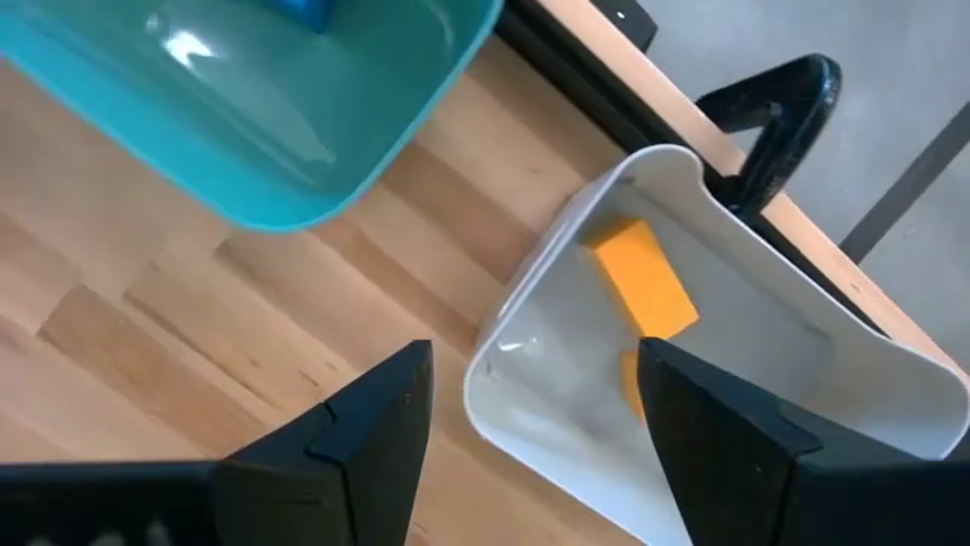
(1) How far does the hand have to reach forward to get level with the white bin at column 776, row 332 (centimeters)? Tell me briefly.
Solution: About 16.2 centimeters, forward only.
(2) Please estimate how far the orange block at column 638, row 272 lies ahead of the gripper tips along its pointing axis. [centimeters] Tell me briefly.
Solution: 13.4 centimeters from the fingertips.
(3) Suppose you drive the end effector forward by 6.7 centimeters. Would you still come up short of the teal bin at column 270, row 111?
Solution: Yes.
(4) For a straight-on approach to the teal bin at column 270, row 111, what lateral and vertical repositioning does the gripper need first (centimeters)? Answer in a sentence.
Solution: Move 12.5 centimeters left and 4.6 centimeters up to align with the teal bin at column 270, row 111.
(5) The white bin at column 776, row 332 sideways from the fingers: how far (centimeters)? Answer in a sentence.
Solution: My estimate is 15.5 centimeters right.
(6) Is the gripper's aim off the orange block at column 638, row 272 by no more than 4.7 centimeters?
Solution: No.
